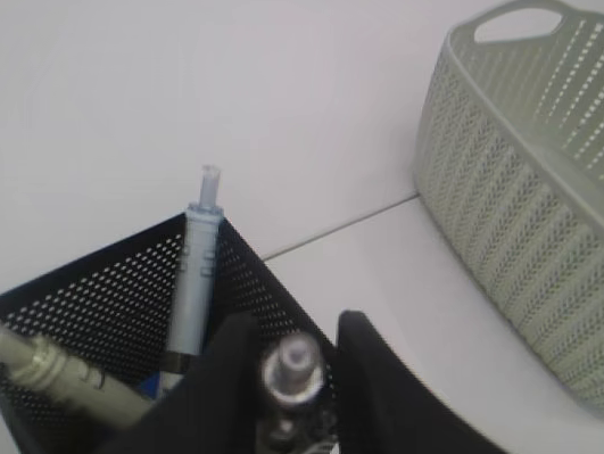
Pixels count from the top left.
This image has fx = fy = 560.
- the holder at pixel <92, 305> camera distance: 15.7 centimetres
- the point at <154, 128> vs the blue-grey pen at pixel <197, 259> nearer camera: the blue-grey pen at pixel <197, 259>
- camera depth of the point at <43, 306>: 14.3 centimetres
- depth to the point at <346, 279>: 28.7 centimetres
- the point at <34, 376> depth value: 11.4 centimetres
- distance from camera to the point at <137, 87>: 34.8 centimetres
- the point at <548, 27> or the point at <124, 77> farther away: the point at <548, 27>
